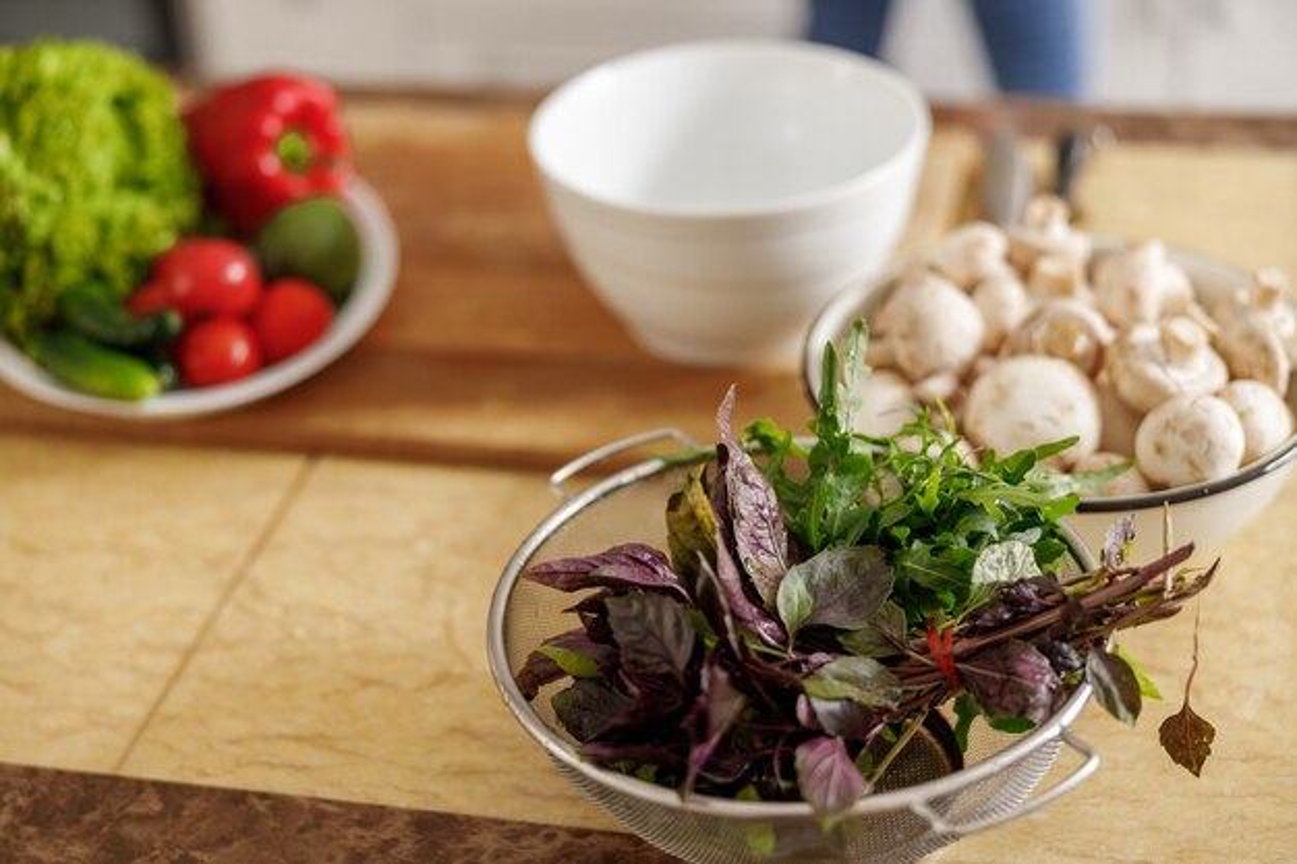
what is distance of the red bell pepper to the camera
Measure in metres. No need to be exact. 1.36 meters.
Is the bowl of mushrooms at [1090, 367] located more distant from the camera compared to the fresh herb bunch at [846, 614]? Yep.
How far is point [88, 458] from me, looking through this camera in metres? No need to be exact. 1.19 meters.
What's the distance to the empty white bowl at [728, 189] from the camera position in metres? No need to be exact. 1.32 meters.
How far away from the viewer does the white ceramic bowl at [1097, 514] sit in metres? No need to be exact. 0.95 meters.
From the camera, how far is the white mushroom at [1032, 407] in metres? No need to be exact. 0.99 meters.
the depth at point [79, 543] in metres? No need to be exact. 1.12 meters.
